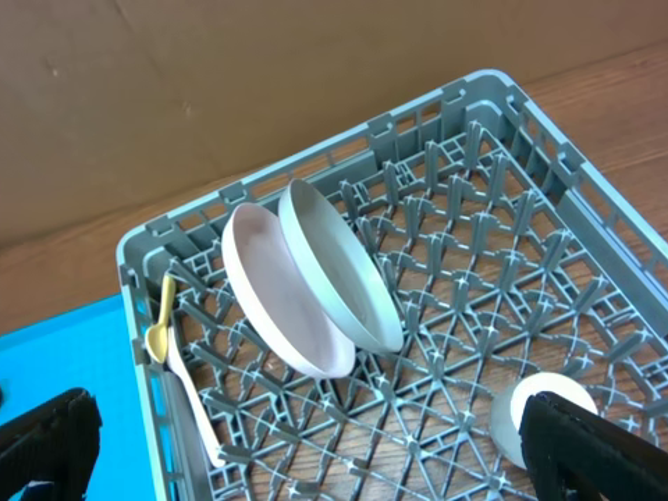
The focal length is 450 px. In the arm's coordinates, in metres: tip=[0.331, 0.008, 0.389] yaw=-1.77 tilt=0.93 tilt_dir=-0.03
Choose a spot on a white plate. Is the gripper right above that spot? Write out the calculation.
White plate: at (295, 320)
Spot straight below the gripper: (399, 469)
Gap right in the image: about -0.073 m
Gap up in the image: about 0.115 m
Image right, in the arm's axes = (cos(yaw), sin(yaw)) = (cos(-1.77), sin(-1.77)) = (-0.198, -0.980)
Image up, in the arm's axes = (-sin(yaw), cos(yaw)) = (0.980, -0.198)
Move = gap right * image right + gap up * image up = -0.073 * (-0.198, -0.980) + 0.115 * (0.980, -0.198) = (0.127, 0.049) m
Target = tip + move = (0.331, 0.008) + (0.127, 0.049) = (0.458, 0.057) m
Length of the move = sqrt(0.127^2 + 0.049^2) = 0.136 m
Lined up (within 0.02 m)? 0.136 >= 0.02, so no
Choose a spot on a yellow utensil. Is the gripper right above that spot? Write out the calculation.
Yellow utensil: at (156, 333)
Spot straight below the gripper: (399, 469)
Gap right in the image: about -0.239 m
Gap up in the image: about 0.130 m
Image right, in the arm's axes = (cos(yaw), sin(yaw)) = (cos(-1.77), sin(-1.77)) = (-0.198, -0.980)
Image up, in the arm's axes = (-sin(yaw), cos(yaw)) = (0.980, -0.198)
Move = gap right * image right + gap up * image up = -0.239 * (-0.198, -0.980) + 0.130 * (0.980, -0.198) = (0.175, 0.208) m
Target = tip + move = (0.331, 0.008) + (0.175, 0.208) = (0.506, 0.216) m
Length of the move = sqrt(0.175^2 + 0.208^2) = 0.272 m
Lined up (within 0.02 m)? 0.272 >= 0.02, so no
